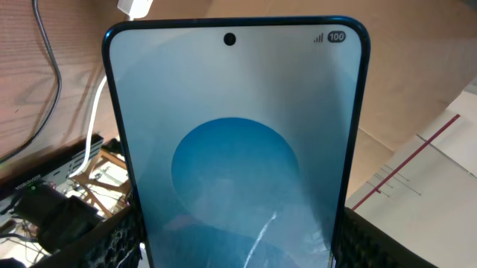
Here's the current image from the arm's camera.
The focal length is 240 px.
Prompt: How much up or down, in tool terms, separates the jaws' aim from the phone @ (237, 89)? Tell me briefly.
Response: Approximately 2.0 in up.

